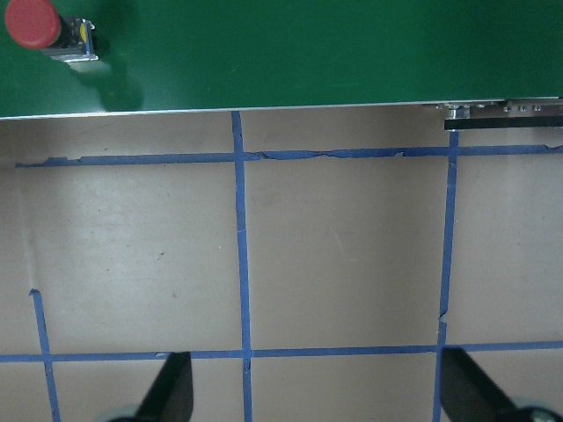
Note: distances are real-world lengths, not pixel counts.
The Euclidean distance from the spot at pixel (186, 291) to the spot at pixel (384, 42) measures 343 millimeters.
Of the spot at pixel (547, 21) and the spot at pixel (266, 319), the one in front from the camera's view is the spot at pixel (547, 21).
From the lens, the spot at pixel (186, 291) is about 487 millimeters away.
The spot at pixel (522, 225) lies at roughly 472 millimeters from the camera.
